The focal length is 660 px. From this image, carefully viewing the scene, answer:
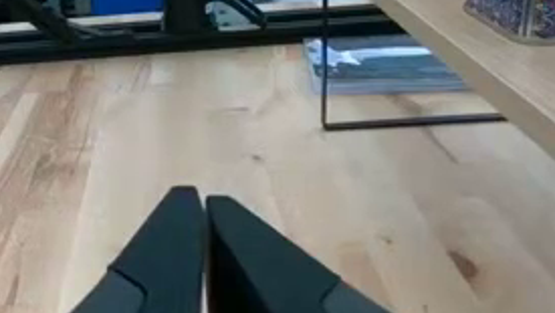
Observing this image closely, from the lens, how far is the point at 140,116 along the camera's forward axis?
1.901 feet

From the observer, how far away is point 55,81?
2.164ft

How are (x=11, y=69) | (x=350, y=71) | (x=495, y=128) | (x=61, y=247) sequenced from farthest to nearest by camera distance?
1. (x=11, y=69)
2. (x=350, y=71)
3. (x=495, y=128)
4. (x=61, y=247)

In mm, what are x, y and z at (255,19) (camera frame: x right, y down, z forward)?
(-28, -162, 774)

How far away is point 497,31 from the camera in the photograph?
30.0 centimetres

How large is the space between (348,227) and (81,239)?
169 millimetres

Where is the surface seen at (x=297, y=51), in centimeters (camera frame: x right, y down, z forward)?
(1.9, -11.5, 73.0)

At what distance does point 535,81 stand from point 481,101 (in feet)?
1.197

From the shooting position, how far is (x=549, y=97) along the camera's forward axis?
0.767ft

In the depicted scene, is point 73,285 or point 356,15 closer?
point 73,285

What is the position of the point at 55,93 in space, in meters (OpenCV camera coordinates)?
(-0.223, -0.062, 0.631)

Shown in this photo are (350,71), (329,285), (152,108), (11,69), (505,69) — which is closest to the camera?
(329,285)

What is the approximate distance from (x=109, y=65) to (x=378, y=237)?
1.309 ft

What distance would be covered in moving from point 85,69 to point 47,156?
0.669ft

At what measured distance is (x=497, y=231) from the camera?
432 millimetres

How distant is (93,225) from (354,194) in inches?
6.94

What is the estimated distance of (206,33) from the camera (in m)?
0.744

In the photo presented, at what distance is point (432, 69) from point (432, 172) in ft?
0.607

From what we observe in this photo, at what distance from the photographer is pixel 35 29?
76.0 centimetres

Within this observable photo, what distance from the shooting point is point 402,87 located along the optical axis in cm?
62.7

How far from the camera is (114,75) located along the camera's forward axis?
676mm

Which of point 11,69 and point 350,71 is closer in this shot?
point 350,71

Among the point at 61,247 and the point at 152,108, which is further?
the point at 152,108
